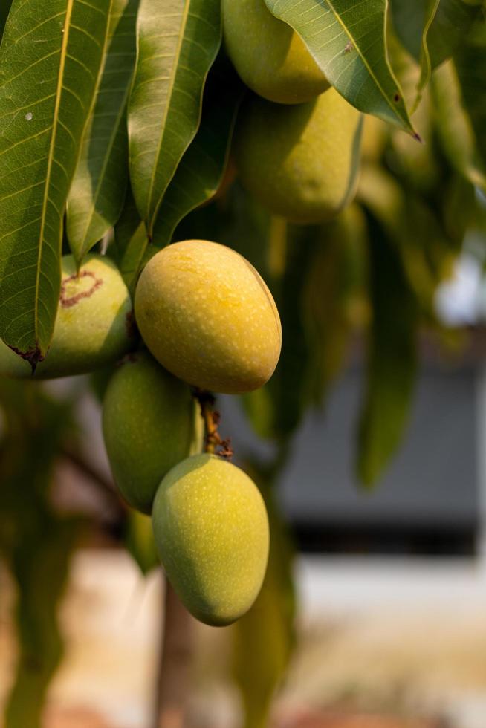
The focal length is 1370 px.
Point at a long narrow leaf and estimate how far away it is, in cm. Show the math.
Pixel: (201, 157)
Edges: (163, 246), (235, 75)
Size in the image = √((235 - 163)² + (246 - 75)²) = 186 px
Real size ≈ 11.3 cm
Depth = focal length × real size / size in the image = 1370 × 11.3 / 186 = 83.2 cm
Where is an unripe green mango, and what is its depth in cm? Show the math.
Pixel: (212, 537)
Edges: (198, 455), (225, 623)
Size in the image = √((225 - 198)² + (623 - 455)²) = 170 px
Real size ≈ 9.7 cm
Depth = focal length × real size / size in the image = 1370 × 9.7 / 170 = 78.2 cm
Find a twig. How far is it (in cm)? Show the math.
Pixel: (212, 426)
Edges: (200, 389), (223, 457)
Size in the image = √((223 - 200)² + (457 - 389)²) = 72 px
Real size ≈ 4.4 cm
Depth = focal length × real size / size in the image = 1370 × 4.4 / 72 = 83.7 cm
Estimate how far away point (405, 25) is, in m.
0.88
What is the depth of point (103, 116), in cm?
83.8
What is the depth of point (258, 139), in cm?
85.1
